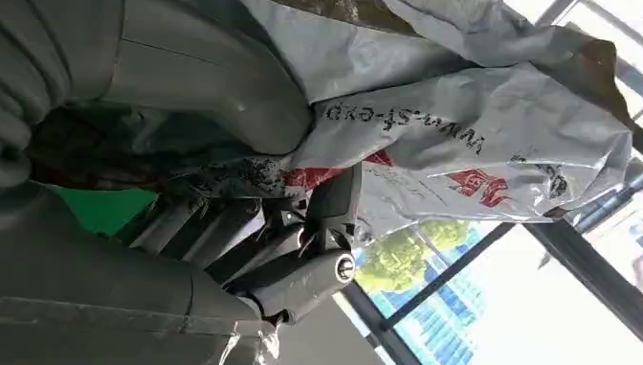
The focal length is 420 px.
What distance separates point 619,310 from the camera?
1.993m

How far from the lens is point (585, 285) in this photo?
2.055 meters

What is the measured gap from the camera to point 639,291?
1.958 m

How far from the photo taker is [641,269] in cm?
197.2

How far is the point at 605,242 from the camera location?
2.040 m
